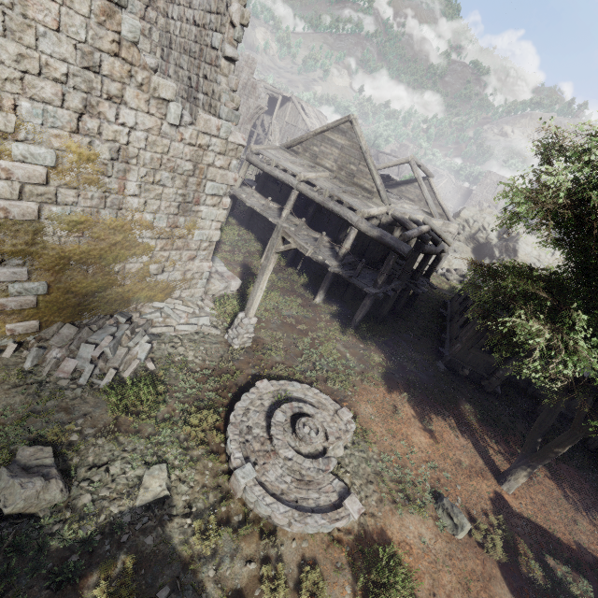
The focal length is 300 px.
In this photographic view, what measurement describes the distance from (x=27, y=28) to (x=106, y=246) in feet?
14.9

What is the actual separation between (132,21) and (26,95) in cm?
251

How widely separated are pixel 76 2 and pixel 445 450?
14691 mm

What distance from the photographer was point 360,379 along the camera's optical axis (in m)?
11.9

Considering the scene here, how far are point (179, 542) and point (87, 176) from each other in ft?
26.8

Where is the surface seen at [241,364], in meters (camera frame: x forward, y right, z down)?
(10.35, -1.99, 2.28)

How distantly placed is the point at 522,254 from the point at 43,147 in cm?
3475

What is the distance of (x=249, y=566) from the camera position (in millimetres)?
5867

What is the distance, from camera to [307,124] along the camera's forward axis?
4000cm

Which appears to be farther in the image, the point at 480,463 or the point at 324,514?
the point at 480,463

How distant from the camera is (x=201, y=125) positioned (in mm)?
8117

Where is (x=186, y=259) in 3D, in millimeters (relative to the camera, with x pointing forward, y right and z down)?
(10484, -3948, -1392)

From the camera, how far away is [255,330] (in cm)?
1228

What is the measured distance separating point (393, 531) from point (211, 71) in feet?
45.8

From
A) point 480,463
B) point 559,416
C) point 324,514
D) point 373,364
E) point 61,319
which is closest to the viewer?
point 324,514

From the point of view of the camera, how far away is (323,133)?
1748 cm

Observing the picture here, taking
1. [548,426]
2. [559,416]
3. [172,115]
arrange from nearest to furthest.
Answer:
[172,115], [548,426], [559,416]

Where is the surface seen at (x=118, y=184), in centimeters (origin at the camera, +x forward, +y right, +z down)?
(762, -461, -292)

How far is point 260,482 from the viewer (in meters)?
6.87

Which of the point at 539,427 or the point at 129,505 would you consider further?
the point at 539,427

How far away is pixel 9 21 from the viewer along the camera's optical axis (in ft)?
16.5

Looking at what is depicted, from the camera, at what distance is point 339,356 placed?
12758 millimetres

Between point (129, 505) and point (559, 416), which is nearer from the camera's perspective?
point (129, 505)
